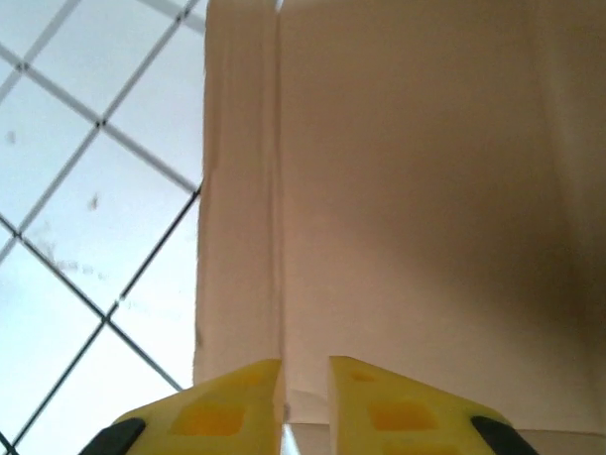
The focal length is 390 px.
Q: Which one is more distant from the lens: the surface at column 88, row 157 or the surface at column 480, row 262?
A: The surface at column 88, row 157
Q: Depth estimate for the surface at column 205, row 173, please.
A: About 257 mm
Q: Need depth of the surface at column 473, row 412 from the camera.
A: About 64 mm
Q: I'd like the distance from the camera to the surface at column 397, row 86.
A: About 244 mm
